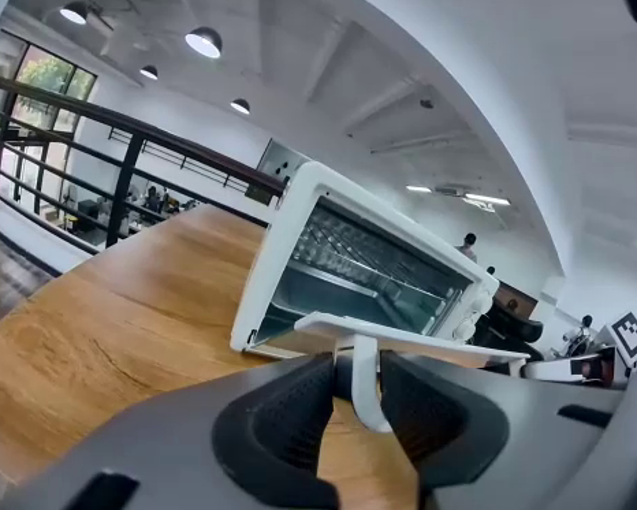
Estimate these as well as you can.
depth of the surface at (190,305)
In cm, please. About 32.4 centimetres.
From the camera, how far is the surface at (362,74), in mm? 2942 millimetres from the camera.
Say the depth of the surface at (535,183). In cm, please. Maybe 145.8 centimetres.
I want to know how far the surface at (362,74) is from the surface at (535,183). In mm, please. That's roughly 3345 millimetres.
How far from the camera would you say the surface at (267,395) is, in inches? Depth: 2.7 inches.
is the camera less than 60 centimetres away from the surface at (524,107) no
